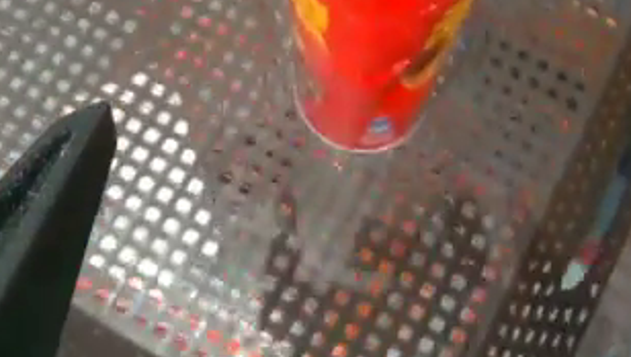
the spot at (351,117) vs the spot at (269,56), which is further away
Use a full sentence. Answer: Seen from the camera, of the spot at (351,117) and the spot at (269,56) the further one is the spot at (269,56).
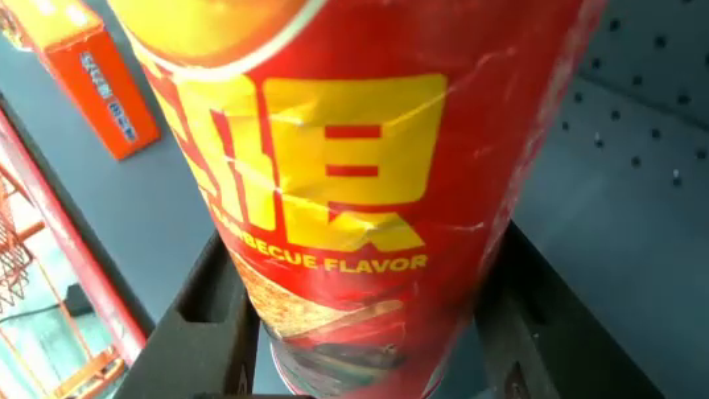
the spot at (37,378) vs the spot at (560,212), which is further away
Use a full sentence. Answer: Seen from the camera, of the spot at (37,378) and the spot at (560,212) the further one is the spot at (37,378).
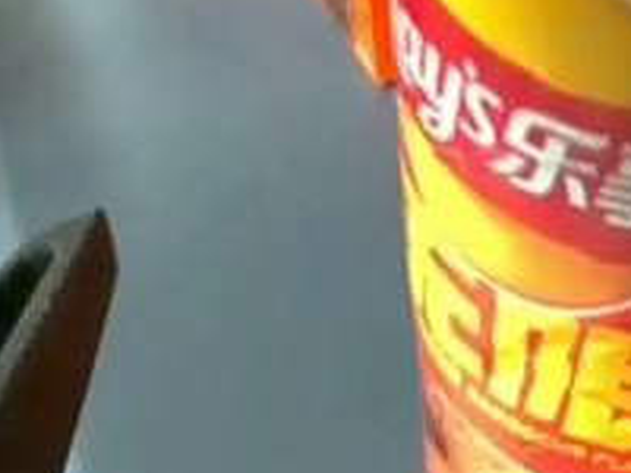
the spot at (531,301) vs the spot at (370,67), which is further away
Use a full sentence. Answer: Seen from the camera, of the spot at (531,301) and the spot at (370,67) the further one is the spot at (370,67).
